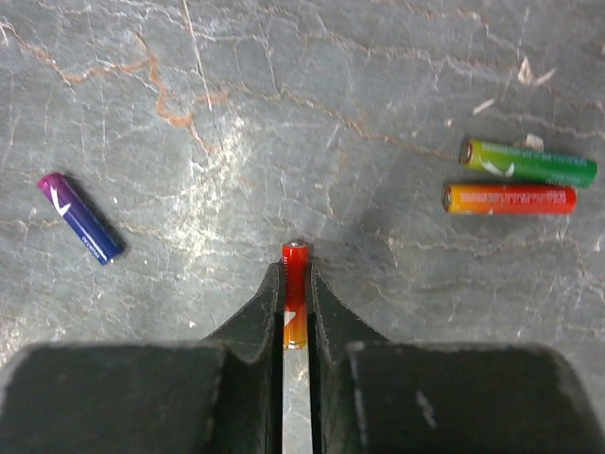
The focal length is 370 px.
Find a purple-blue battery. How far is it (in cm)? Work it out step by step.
Location: (70, 207)
Opposite edges: (45, 176), (113, 256)
Apparent span = sqrt((113 - 45)^2 + (256 - 176)^2) = 105 px
True span: about 4.2 cm
Depth = focal length * true span / apparent span = 370 * 4.2 / 105 = 14.8 cm
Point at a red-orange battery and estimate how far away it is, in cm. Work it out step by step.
Location: (295, 253)
Opposite edges: (295, 241), (295, 348)
Apparent span = 348 - 241 = 107 px
True span: about 4.6 cm
Depth = focal length * true span / apparent span = 370 * 4.6 / 107 = 15.9 cm
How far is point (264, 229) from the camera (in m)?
0.15
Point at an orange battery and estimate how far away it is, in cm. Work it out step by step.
Location: (463, 199)
Opposite edges: (509, 185), (509, 214)
Apparent span = 214 - 185 = 29 px
True span: about 1.0 cm
Depth = focal length * true span / apparent span = 370 * 1.0 / 29 = 12.8 cm
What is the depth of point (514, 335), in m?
0.15
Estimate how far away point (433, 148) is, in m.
0.14
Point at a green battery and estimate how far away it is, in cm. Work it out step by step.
Location: (507, 161)
Opposite edges: (526, 178), (531, 149)
Apparent span = sqrt((531 - 526)^2 + (178 - 149)^2) = 29 px
True span: about 1.0 cm
Depth = focal length * true span / apparent span = 370 * 1.0 / 29 = 12.8 cm
